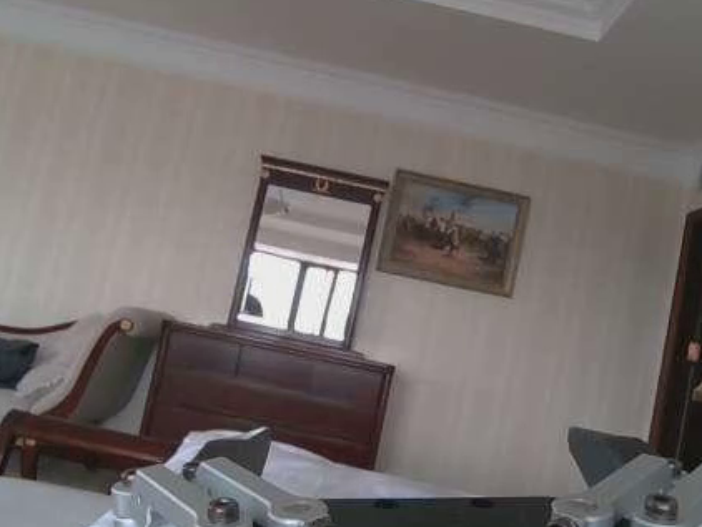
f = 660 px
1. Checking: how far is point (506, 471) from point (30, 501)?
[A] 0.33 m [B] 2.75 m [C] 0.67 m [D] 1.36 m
B
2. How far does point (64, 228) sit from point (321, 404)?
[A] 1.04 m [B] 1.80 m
B
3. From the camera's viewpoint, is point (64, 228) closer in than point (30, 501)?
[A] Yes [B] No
B
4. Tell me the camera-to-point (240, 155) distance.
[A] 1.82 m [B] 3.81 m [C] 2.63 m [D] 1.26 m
B
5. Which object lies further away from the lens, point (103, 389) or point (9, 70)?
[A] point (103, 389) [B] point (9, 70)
B
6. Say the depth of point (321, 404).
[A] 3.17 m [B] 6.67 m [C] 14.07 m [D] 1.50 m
A
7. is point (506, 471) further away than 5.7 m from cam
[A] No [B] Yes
A
